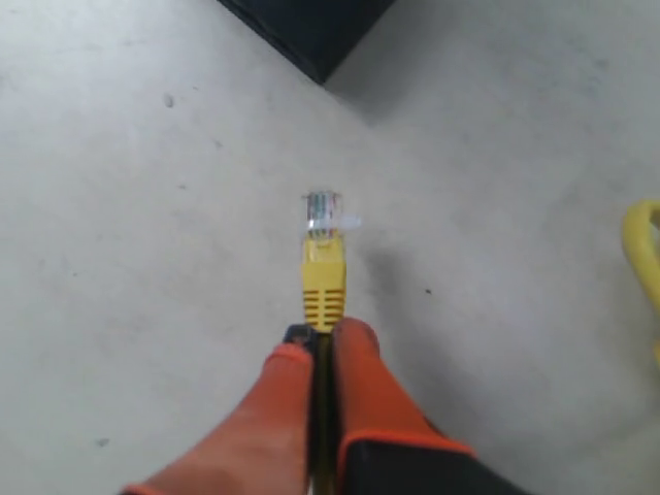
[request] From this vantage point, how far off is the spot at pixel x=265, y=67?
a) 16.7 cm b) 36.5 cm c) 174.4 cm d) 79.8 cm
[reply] a
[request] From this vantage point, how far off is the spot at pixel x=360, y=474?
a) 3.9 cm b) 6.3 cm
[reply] b
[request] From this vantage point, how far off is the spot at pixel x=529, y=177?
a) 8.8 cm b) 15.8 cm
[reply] b
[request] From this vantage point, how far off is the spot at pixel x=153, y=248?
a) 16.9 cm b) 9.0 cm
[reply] a
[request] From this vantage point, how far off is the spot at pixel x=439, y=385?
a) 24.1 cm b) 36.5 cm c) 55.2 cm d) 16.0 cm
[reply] d
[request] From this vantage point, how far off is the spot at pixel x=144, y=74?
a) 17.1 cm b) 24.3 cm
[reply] a
